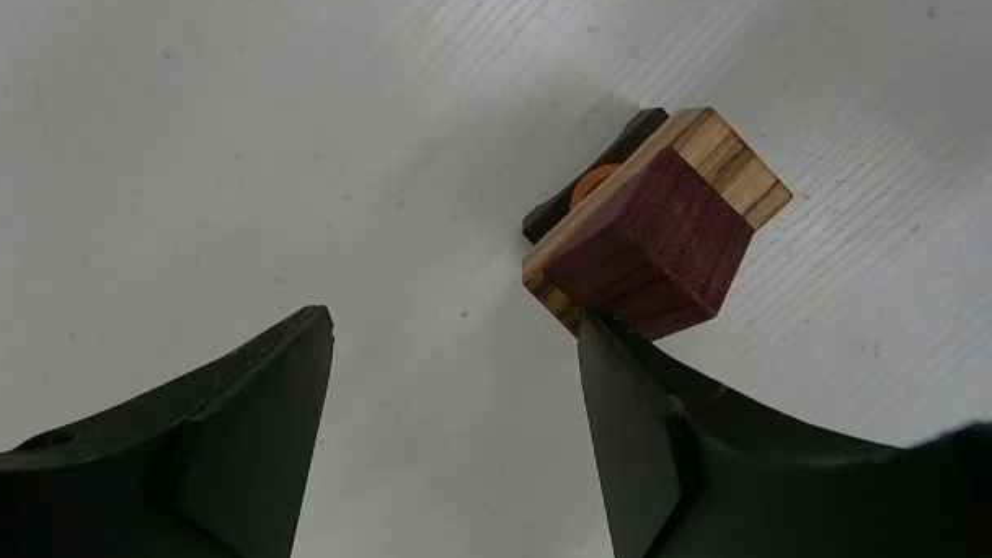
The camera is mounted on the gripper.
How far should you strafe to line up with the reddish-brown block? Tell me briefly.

Roughly 4.2 cm right.

